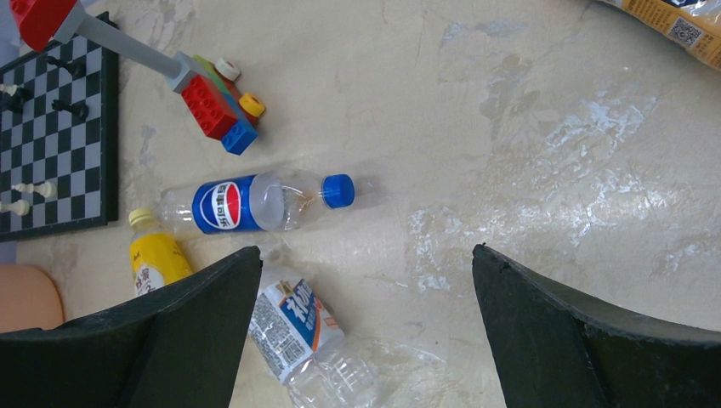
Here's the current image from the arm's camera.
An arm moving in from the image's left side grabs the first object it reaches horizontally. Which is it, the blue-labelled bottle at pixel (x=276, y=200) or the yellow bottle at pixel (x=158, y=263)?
the yellow bottle

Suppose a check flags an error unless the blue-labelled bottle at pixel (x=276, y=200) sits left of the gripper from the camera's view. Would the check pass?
yes

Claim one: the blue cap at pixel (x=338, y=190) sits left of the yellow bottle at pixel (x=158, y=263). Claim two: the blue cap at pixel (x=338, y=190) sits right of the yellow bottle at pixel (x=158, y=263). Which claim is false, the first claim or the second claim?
the first claim

